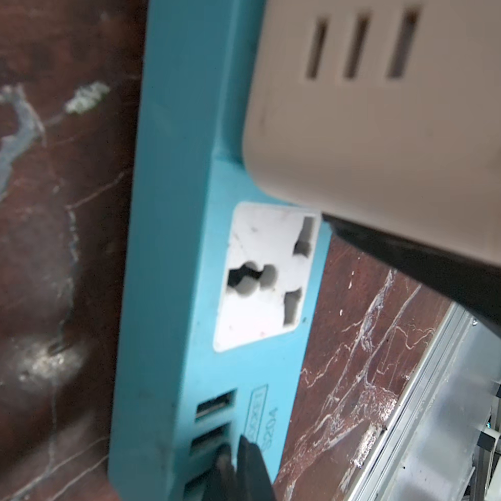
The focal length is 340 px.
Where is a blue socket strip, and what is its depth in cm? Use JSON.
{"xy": [187, 232], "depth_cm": 7.4}
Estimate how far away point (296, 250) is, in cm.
9.6
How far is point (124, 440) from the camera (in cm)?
9.6
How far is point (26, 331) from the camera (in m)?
0.084
